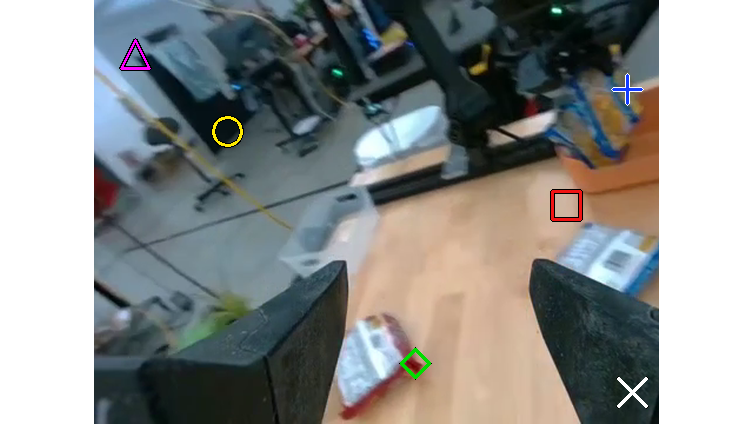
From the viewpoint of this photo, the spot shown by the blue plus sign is 50.4 centimeters away.
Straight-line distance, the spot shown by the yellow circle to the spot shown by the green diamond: 612.1 centimeters.
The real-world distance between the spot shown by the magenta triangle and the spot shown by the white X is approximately 639.2 centimeters.
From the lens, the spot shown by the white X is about 6.2 centimeters away.
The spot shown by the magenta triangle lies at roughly 520.8 centimeters from the camera.
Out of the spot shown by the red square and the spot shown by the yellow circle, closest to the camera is the spot shown by the red square.
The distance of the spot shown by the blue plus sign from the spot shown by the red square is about 18.3 centimeters.
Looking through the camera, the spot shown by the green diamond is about 47.2 centimeters away.
